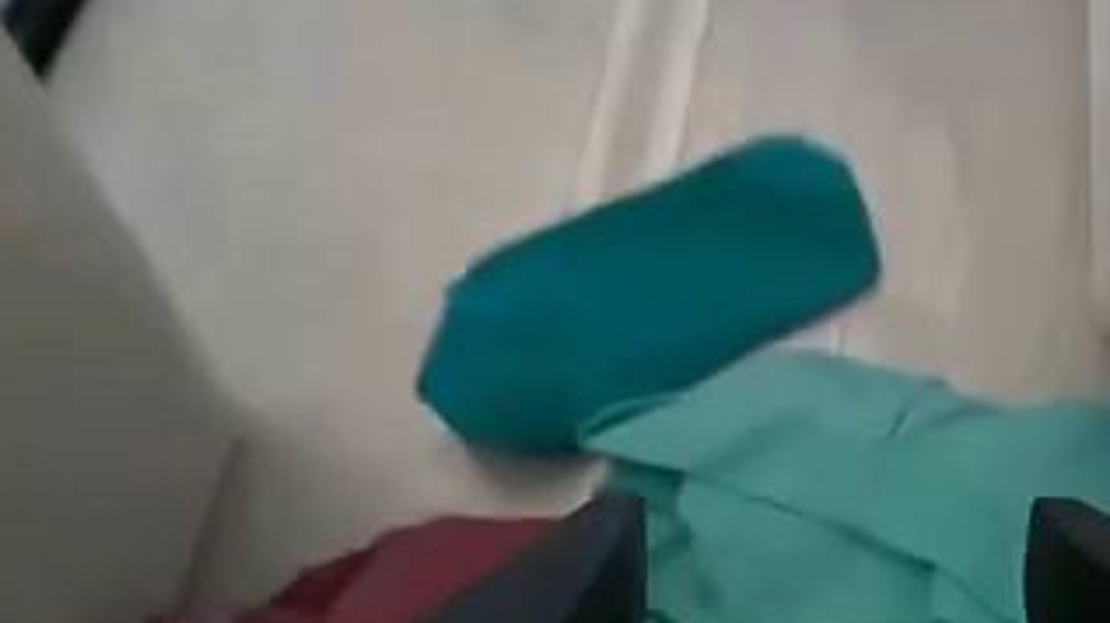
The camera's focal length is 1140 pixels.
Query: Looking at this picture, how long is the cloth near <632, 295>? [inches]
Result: 6.5 in.
